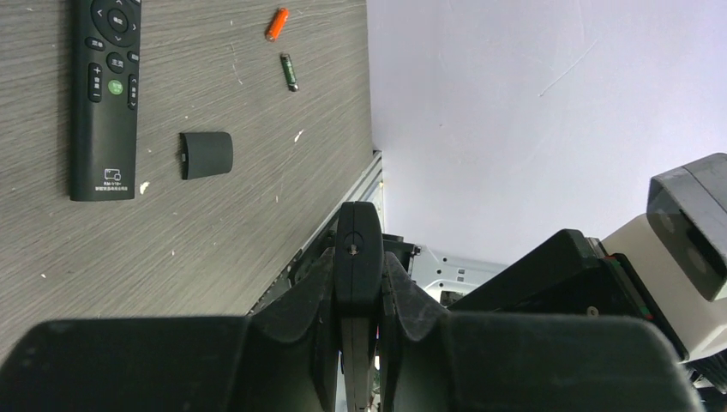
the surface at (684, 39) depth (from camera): 0.552 m
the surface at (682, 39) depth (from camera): 0.552 m
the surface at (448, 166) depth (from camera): 0.773 m
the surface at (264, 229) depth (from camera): 0.431 m
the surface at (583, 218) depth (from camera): 0.742 m
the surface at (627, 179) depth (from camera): 0.679 m
